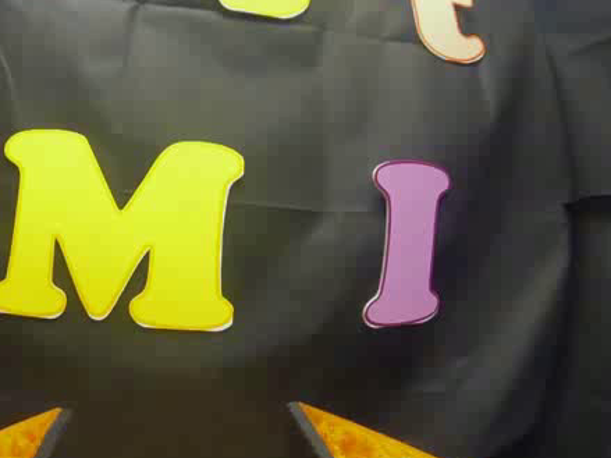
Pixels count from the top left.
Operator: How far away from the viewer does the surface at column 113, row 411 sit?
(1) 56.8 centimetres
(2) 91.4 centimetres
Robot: (1) 56.8 centimetres
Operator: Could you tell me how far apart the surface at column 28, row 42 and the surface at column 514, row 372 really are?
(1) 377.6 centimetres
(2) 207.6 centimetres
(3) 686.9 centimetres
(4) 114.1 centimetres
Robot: (4) 114.1 centimetres
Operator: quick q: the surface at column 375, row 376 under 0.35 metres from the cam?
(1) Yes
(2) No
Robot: (2) No
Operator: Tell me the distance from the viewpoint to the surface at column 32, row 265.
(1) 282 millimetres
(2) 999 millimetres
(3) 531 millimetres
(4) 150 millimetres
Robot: (3) 531 millimetres
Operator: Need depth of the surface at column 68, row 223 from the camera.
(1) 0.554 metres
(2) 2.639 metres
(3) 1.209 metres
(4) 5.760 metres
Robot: (1) 0.554 metres
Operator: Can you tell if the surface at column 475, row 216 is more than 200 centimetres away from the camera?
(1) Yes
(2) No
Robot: (2) No
